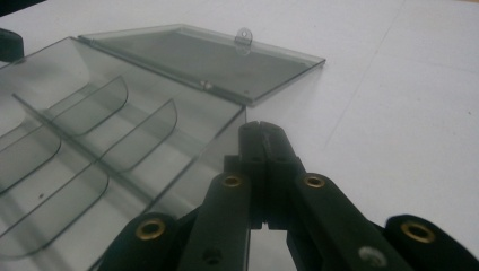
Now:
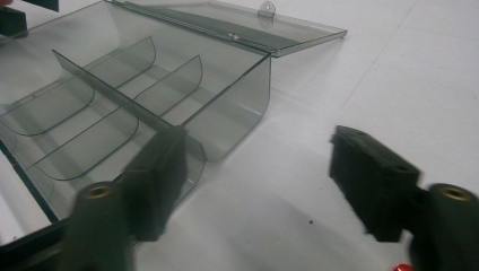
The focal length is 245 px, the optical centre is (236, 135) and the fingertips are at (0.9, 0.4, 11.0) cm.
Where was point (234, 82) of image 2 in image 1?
[207, 145]
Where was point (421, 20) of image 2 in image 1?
[398, 46]
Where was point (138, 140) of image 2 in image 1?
[109, 197]
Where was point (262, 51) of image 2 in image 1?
[237, 103]
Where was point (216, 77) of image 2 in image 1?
[192, 118]
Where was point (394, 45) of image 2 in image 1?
[373, 74]
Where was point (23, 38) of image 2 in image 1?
out of view
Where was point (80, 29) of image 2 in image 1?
[45, 68]
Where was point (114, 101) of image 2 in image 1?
[83, 154]
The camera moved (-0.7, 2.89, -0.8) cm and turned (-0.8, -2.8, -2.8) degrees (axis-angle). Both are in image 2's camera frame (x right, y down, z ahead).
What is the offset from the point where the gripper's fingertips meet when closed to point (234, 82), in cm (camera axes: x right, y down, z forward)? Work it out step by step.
Match in image 1: (207, 145)
Lens distortion: small
Corrected for the turn = (207, 145) rotated by (0.8, 2.8, 2.8) degrees = (219, 140)
Parallax in y = 140 - 82 = 58 px
Pixels from centre = 140 - 135 = 5 px
Depth = (focal length * move down - pixels from centre * move ahead) / parallax = (245 * 2.89 - 5 * (-0.8)) / 58 = (708.05 - (-4)) / 58 = 712.05 / 58 = 12.3 cm
Right of the camera = (x - centre x) * depth / focal length = (234 - 236) * 12.3 / 245 = -0.1 cm
Down from the camera = (y - centre y) * depth / focal length = (82 - 135) * 12.3 / 245 = -2.7 cm
Offset = (right, down, depth) - fingertips = (-0.1, -2.7, 12.3) - (0.9, 0.4, 11.0) = (-1.0, -3.1, 1.3) cm
Between the fingers? no
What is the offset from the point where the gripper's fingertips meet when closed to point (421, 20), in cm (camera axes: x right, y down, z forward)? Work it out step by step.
Match in image 1: (398, 46)
Lens distortion: small
Corrected for the turn = (398, 46) rotated by (0.8, 2.8, 2.8) degrees = (421, 48)
Parallax in y = 48 - 20 = 28 px
Pixels from centre = 48 - 135 = -87 px
Depth = (focal length * move down - pixels from centre * move ahead) / parallax = (245 * 2.89 - (-87) * (-0.8)) / 28 = (708.05 - 69.6) / 28 = 638.45 / 28 = 22.8 cm
Right of the camera ≈ 17.5 cm
Down from the camera ≈ -10.9 cm
Offset = (right, down, depth) - fingertips = (17.5, -10.9, 22.8) - (0.9, 0.4, 11.0) = (16.6, -11.3, 11.8) cm
Between the fingers? no
